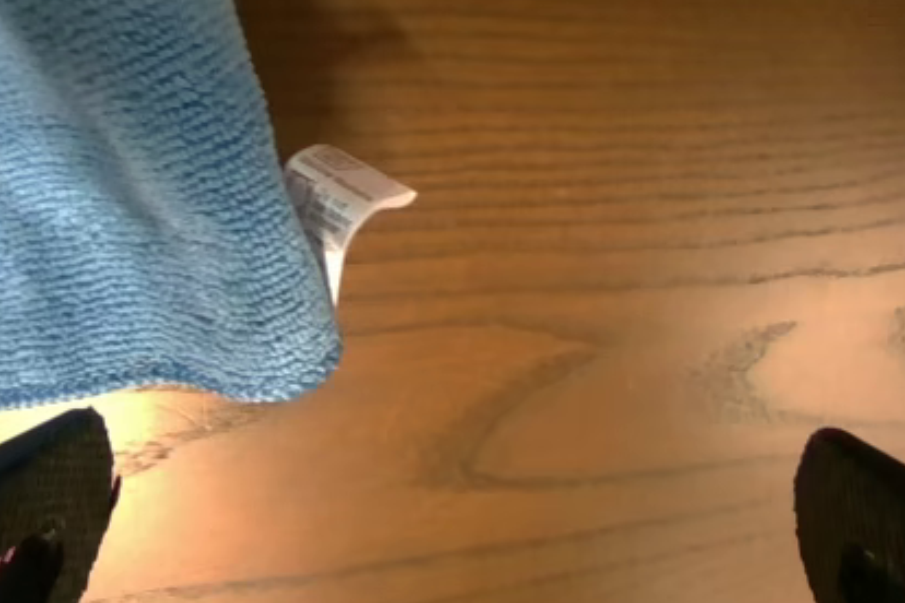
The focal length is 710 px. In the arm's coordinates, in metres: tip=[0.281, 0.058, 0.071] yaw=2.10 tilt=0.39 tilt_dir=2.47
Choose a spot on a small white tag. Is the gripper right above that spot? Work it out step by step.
Small white tag: at (342, 191)
Spot straight below the gripper: (325, 268)
Offset right in the picture ≈ -0.001 m
Offset up in the picture ≈ 0.026 m
Picture right, in the arm's axes = (cos(yaw), sin(yaw)) = (cos(2.10), sin(2.10)) = (-0.505, 0.863)
Picture up, in the arm's axes = (-sin(yaw), cos(yaw)) = (-0.863, -0.505)
Move = offset right × picture right + offset up × picture up = -0.001 × (-0.505, 0.863) + 0.026 × (-0.863, -0.505) = (-0.022, -0.014) m
New position = tip + move = (0.281, 0.058) + (-0.022, -0.014) = (0.259, 0.044) m
Length of the move = √((-0.022)² + (-0.014)²) = 0.026 m
Lined up (within 0.02 m)? 0.026 ≥ 0.02, so no
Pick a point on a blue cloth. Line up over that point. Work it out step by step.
Blue cloth: at (31, 245)
Spot straight below the gripper: (325, 268)
Offset right in the picture ≈ -0.060 m
Offset up in the picture ≈ 0.015 m
Picture right, in the arm's axes = (cos(yaw), sin(yaw)) = (cos(2.10), sin(2.10)) = (-0.505, 0.863)
Picture up, in the arm's axes = (-sin(yaw), cos(yaw)) = (-0.863, -0.505)
Move = offset right × picture right + offset up × picture up = -0.060 × (-0.505, 0.863) + 0.015 × (-0.863, -0.505) = (0.017, -0.059) m
New position = tip + move = (0.281, 0.058) + (0.017, -0.059) = (0.298, -0.001) m
Length of the move = √(0.017² + (-0.059)²) = 0.061 m
Lined up to begin with (within 0.02 m)? 0.061 ≥ 0.02, so no
